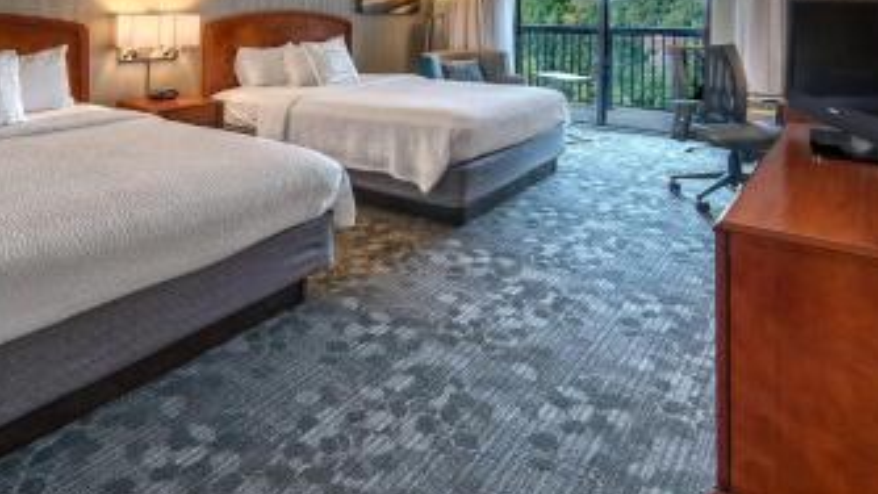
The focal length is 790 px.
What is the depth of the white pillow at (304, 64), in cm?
613.3
